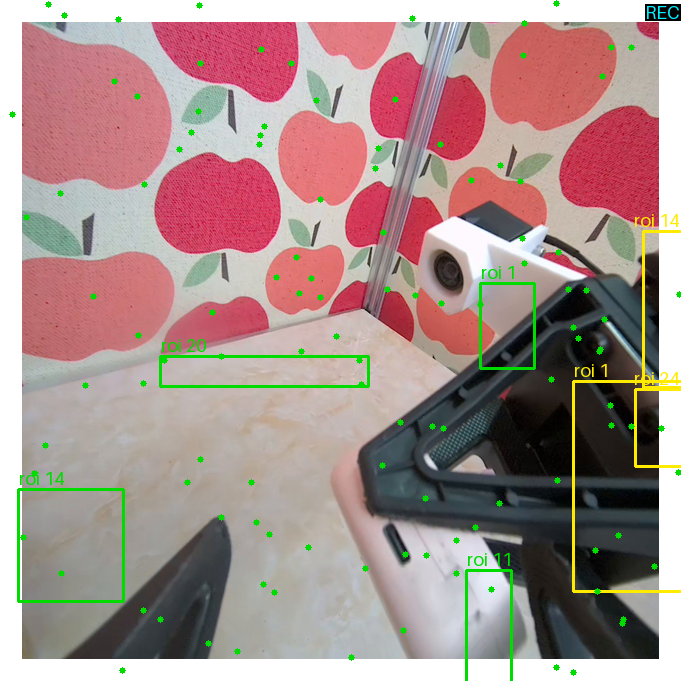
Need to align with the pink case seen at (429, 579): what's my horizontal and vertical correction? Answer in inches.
right: 0.5 inches, then down: 0.2 inches
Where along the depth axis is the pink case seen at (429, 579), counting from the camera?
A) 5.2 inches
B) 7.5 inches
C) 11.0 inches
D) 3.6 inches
D)
